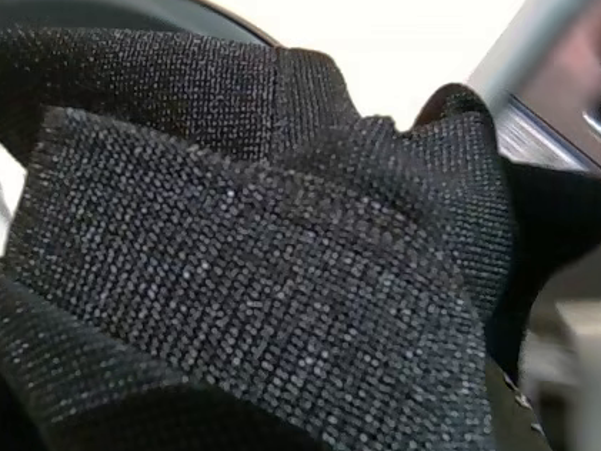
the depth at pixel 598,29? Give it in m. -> 0.320 m
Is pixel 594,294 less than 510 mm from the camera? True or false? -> true
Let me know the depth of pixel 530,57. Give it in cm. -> 34.3 cm
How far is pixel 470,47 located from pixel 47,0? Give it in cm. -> 25.4 cm
